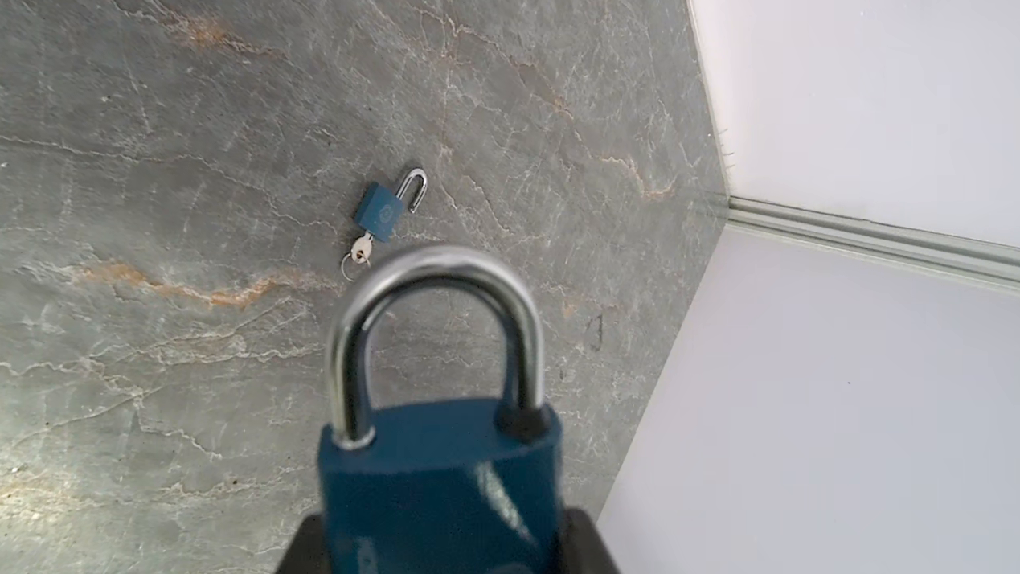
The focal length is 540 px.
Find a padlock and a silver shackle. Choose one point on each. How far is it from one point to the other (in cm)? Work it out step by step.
Padlock: pixel (441, 502), depth ≈ 7.8 cm
Silver shackle: pixel (419, 268), depth ≈ 7.6 cm
Offset across the image ≈ 3.2 cm
Depth offset = 7.8 - 7.6 = 0.2 cm
Total distance = sqrt(offset across the image^2 + depth offset^2) = sqrt(3.2^2 + 0.2^2) = 3.2 cm
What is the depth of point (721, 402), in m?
0.70
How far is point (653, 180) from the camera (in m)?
0.58
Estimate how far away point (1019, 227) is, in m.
0.61
